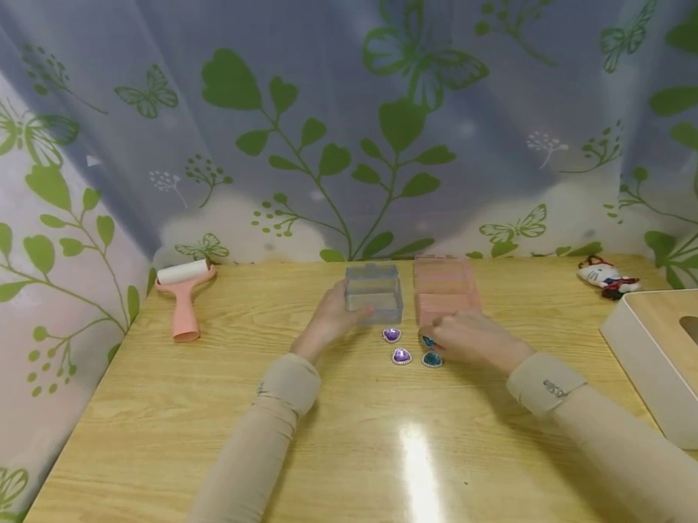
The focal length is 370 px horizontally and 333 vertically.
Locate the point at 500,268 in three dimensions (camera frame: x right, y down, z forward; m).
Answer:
(0.299, 0.016, 0.740)

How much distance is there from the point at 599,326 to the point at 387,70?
54.6cm

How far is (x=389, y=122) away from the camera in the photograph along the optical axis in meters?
0.51

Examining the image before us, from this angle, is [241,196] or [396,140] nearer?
[396,140]

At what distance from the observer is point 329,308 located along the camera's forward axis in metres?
0.55

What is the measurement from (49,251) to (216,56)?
0.39 metres

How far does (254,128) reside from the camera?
52.4 centimetres

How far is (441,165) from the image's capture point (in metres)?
0.56

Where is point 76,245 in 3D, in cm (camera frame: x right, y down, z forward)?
(-44.0, -2.9, 57.3)

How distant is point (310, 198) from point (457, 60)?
0.30 m

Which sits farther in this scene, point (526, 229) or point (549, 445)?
point (526, 229)

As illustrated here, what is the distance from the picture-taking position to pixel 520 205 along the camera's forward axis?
0.63 metres

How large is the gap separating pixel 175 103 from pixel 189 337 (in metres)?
0.43

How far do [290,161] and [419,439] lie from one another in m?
0.49

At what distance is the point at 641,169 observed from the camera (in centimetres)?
56.5

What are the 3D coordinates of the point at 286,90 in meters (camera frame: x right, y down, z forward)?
(-0.082, -0.250, 0.478)

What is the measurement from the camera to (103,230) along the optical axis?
63.9 centimetres

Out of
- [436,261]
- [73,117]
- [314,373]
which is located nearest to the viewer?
[314,373]

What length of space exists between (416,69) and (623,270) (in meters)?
0.55

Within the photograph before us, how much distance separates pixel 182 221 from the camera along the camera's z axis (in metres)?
0.70

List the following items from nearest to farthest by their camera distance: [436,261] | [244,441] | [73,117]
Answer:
[244,441]
[73,117]
[436,261]

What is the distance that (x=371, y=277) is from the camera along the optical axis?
2.391 ft

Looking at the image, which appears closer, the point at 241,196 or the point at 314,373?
the point at 314,373
